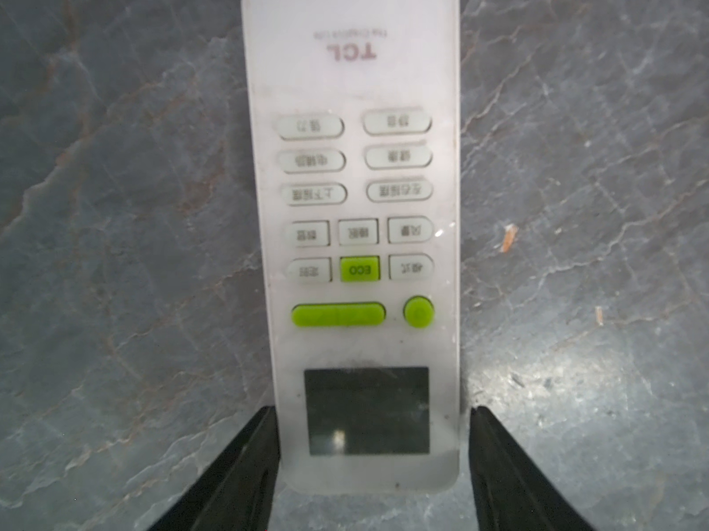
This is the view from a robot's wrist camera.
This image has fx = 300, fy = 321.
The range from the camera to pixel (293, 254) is 82mm.
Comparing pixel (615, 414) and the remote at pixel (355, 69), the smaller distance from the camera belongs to the remote at pixel (355, 69).
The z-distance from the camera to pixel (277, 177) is 81mm.
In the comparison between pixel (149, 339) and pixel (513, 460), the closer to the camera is pixel (513, 460).
